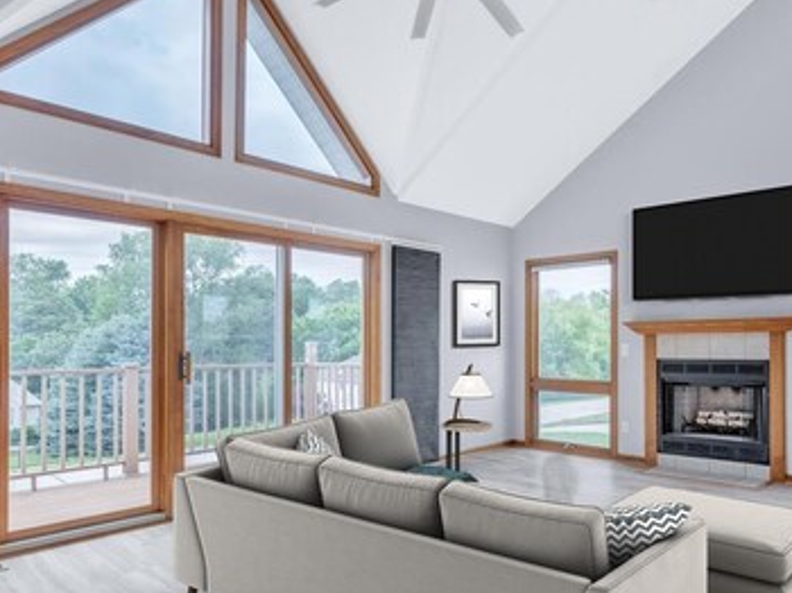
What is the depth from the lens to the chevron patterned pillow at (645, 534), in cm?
191.2
